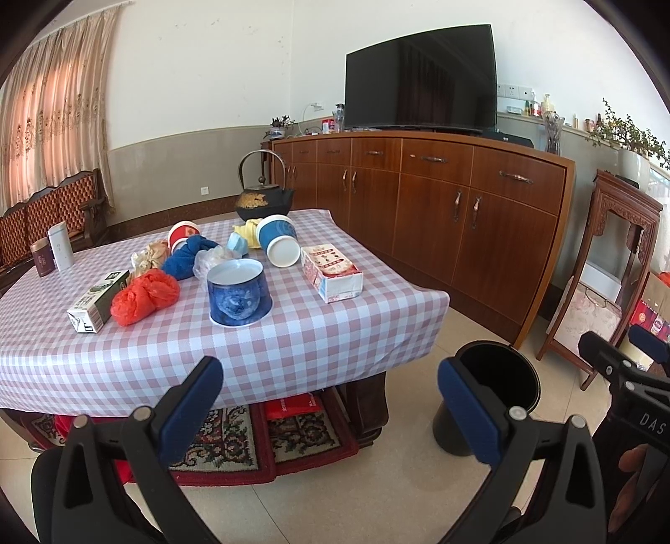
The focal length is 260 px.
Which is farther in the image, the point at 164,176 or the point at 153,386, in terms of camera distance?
the point at 164,176

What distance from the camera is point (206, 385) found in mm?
90

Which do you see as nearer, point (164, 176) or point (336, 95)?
point (336, 95)

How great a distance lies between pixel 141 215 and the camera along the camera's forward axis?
208.8 cm

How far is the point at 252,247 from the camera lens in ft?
1.497

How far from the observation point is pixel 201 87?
183.3 cm

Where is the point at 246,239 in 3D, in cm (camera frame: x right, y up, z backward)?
(-14.9, 8.5, -45.1)

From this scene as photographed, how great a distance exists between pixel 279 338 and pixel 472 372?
569 millimetres

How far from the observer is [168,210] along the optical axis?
225.0 cm

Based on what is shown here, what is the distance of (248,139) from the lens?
2387mm

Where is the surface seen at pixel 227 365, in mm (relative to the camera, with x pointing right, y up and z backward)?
(-114, -93, -268)

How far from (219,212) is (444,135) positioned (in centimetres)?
243.3

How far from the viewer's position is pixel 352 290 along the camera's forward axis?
0.322 metres

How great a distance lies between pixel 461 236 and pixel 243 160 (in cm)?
86.6

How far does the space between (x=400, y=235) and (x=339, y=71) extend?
67.46 inches

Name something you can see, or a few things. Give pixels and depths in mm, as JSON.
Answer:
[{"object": "table", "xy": [293, 335], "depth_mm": 287}]

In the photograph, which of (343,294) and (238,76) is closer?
(343,294)

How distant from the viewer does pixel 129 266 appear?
427mm
